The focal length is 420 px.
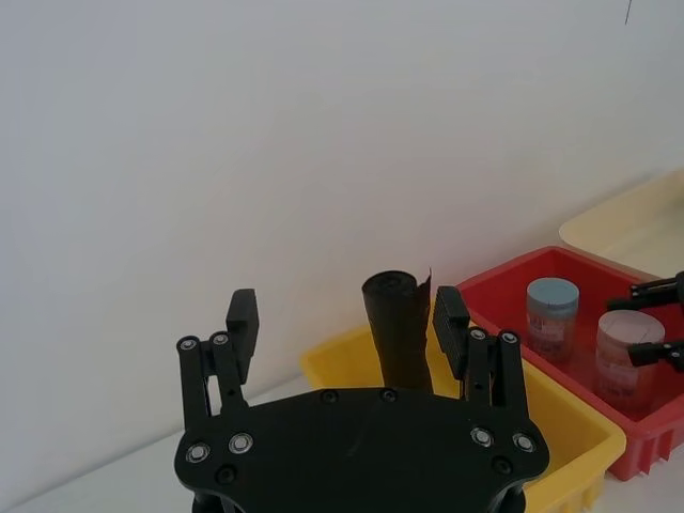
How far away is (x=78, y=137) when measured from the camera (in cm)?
31.6

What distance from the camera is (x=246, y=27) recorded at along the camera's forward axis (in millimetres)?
338

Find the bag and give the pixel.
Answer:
[398, 326]

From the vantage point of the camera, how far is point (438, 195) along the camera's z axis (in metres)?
0.492

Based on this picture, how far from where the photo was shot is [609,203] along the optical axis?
24.04 inches

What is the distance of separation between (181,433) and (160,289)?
167 mm

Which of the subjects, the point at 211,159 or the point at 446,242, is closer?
the point at 211,159

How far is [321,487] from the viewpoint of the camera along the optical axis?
98 mm

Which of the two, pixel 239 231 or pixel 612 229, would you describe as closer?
pixel 239 231

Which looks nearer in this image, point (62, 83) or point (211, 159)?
point (62, 83)

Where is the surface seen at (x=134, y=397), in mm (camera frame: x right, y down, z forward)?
(-205, 144, 409)

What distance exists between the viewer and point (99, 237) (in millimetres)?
343

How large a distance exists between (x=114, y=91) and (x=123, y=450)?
34.3 centimetres

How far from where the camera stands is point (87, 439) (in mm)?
401

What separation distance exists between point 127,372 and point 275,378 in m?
0.153

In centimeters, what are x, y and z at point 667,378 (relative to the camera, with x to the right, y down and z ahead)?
(30.8, 12.3, 39.7)

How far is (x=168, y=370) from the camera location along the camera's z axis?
41.6 cm

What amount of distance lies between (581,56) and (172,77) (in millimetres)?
490
